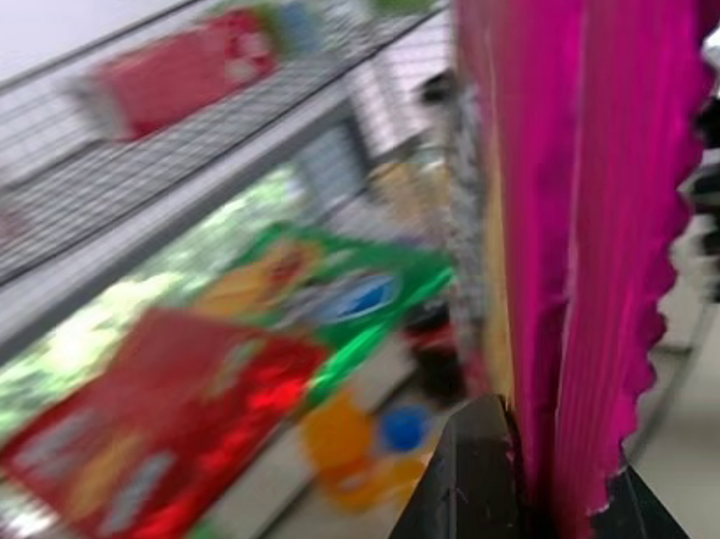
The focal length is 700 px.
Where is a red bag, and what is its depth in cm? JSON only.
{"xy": [136, 455], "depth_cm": 34.8}
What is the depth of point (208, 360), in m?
0.376
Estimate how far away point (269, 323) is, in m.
0.432
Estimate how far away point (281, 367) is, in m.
0.350
